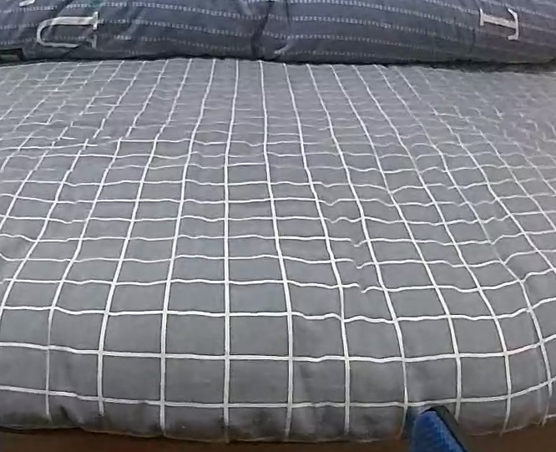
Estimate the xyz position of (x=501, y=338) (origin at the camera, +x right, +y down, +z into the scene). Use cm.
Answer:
(19.8, 9.3, 41.4)

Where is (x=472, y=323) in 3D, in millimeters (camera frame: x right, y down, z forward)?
(173, 81, 423)

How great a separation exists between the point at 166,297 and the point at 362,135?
1.427 feet

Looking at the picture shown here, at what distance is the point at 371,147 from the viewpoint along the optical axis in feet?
2.31

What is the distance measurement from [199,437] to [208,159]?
0.37 metres

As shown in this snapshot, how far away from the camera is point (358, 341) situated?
0.40 meters

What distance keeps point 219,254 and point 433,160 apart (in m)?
0.36

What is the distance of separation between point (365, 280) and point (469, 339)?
0.11 meters

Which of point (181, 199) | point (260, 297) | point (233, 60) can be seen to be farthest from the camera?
point (233, 60)

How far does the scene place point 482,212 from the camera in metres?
0.58

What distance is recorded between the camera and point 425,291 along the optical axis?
1.477 feet

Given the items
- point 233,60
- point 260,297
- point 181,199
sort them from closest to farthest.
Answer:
point 260,297
point 181,199
point 233,60

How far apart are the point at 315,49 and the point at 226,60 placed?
0.627ft

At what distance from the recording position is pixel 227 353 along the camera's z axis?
381 millimetres

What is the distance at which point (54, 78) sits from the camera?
97.0 centimetres

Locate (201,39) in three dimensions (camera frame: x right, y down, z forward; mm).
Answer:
(-151, -394, 1028)

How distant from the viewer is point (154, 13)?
3.242 feet

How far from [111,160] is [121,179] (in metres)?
0.06

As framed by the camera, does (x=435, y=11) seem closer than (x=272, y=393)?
No

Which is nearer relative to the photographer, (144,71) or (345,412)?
(345,412)

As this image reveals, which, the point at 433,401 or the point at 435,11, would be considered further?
the point at 435,11

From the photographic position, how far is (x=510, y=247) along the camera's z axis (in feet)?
1.70

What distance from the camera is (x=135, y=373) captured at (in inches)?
14.57
